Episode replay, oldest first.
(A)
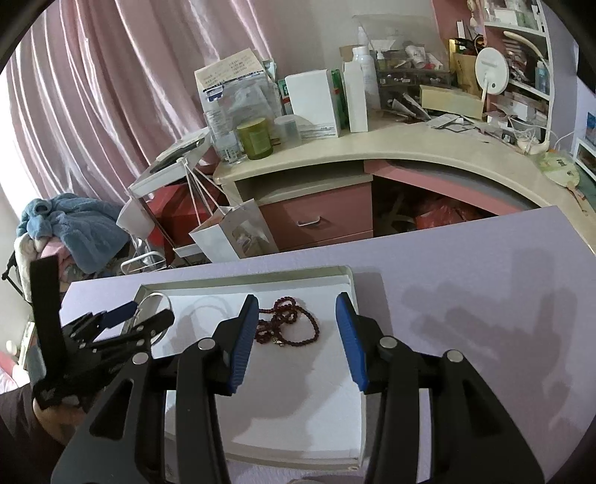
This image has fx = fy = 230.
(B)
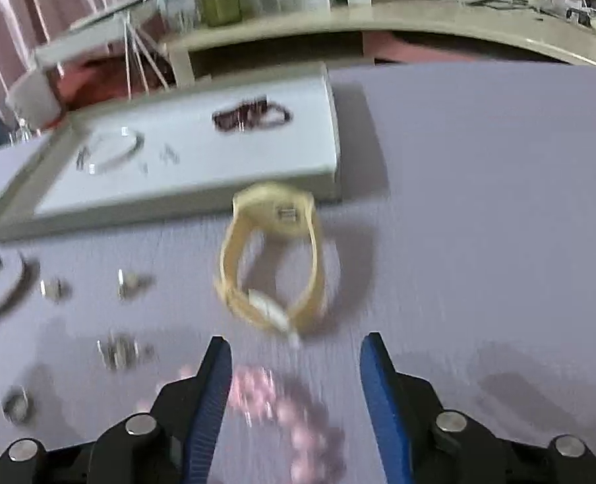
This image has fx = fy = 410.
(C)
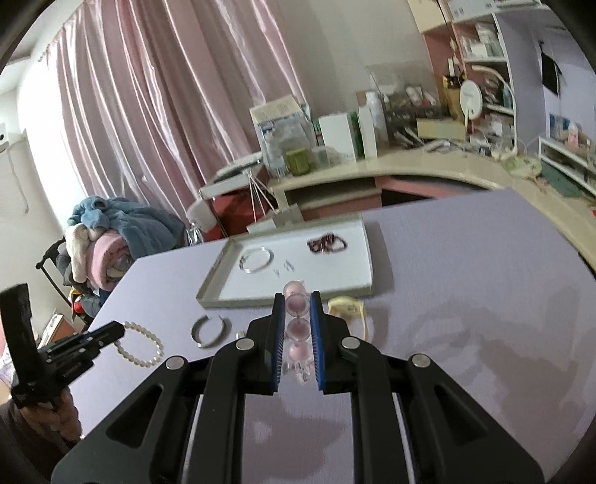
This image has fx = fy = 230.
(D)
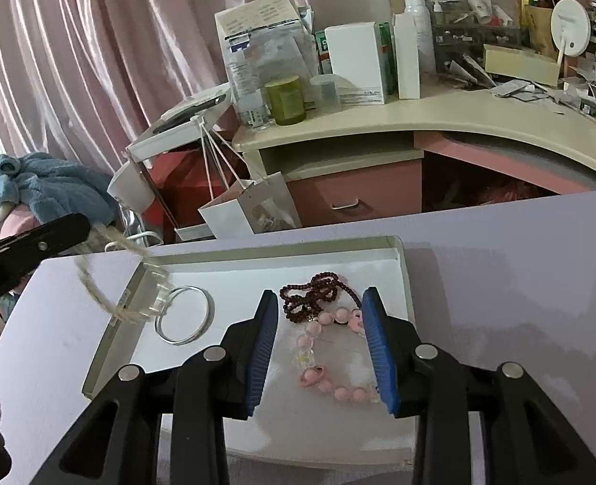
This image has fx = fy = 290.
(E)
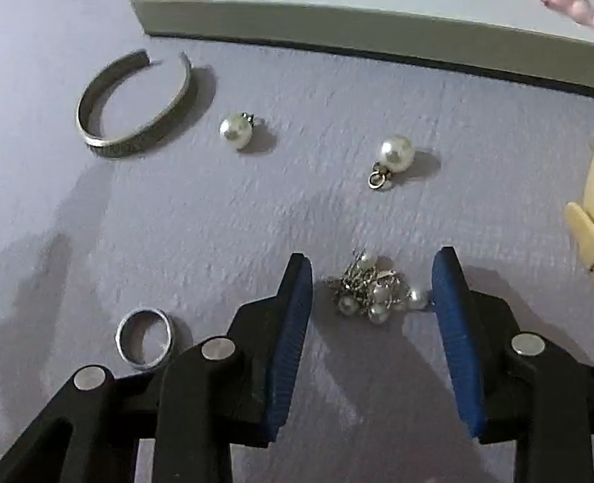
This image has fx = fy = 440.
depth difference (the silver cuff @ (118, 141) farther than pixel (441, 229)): 0.04 m.
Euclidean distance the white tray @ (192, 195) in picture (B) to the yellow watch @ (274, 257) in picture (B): 0.07 m.
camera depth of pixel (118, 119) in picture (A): 0.61 m.
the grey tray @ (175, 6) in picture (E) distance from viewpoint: 0.19 m.
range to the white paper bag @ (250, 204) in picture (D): 0.59 m.
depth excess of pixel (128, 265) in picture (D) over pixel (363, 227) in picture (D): 0.07 m.
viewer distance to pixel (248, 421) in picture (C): 0.20 m.
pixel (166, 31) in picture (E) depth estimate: 0.21 m.
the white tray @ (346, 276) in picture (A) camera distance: 0.23 m.
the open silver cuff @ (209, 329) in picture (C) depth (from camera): 0.34 m.
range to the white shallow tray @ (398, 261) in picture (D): 0.25 m.
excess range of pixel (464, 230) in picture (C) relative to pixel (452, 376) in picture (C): 0.17 m.
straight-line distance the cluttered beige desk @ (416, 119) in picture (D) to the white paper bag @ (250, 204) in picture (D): 0.38 m.
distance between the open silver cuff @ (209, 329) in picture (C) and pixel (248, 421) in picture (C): 0.17 m.
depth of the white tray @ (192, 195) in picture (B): 0.25 m.
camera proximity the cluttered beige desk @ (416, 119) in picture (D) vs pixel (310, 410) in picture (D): Pixel (310, 410) in picture (D).
